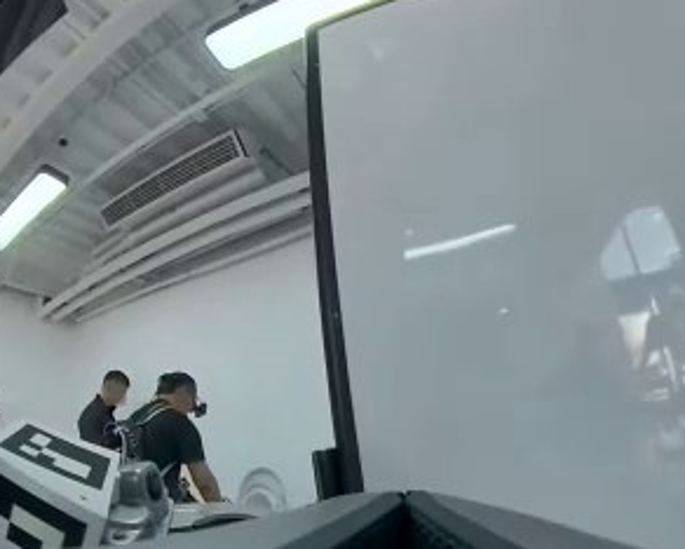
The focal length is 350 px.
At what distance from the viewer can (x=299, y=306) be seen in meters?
2.452

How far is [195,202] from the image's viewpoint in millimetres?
2378

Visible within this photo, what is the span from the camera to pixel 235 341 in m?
2.609

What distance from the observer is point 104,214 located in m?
2.496

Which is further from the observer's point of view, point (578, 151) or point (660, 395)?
point (578, 151)

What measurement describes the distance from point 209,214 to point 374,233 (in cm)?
229.4

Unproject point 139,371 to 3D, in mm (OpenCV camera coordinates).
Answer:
(-1874, 836, 3027)

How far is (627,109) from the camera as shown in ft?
0.885

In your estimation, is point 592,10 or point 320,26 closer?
point 592,10

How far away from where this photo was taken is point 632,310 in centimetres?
22.2

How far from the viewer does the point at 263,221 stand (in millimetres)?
2451

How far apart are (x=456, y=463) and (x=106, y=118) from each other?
2506 millimetres

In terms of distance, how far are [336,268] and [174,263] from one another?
314.7cm

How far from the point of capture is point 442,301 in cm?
28.8

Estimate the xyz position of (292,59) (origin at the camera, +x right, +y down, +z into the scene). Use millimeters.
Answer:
(-256, -998, 1572)

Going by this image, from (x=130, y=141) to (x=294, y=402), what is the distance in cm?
197.6

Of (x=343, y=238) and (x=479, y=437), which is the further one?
(x=343, y=238)

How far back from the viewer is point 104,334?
3471 millimetres

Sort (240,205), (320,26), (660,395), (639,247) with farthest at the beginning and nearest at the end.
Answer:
1. (240,205)
2. (320,26)
3. (639,247)
4. (660,395)

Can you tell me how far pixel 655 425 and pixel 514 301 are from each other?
5.96 inches

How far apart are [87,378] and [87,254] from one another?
1.313m

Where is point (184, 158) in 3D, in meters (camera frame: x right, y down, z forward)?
(-0.982, -0.721, 2.144)

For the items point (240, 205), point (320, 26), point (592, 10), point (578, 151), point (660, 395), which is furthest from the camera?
point (240, 205)
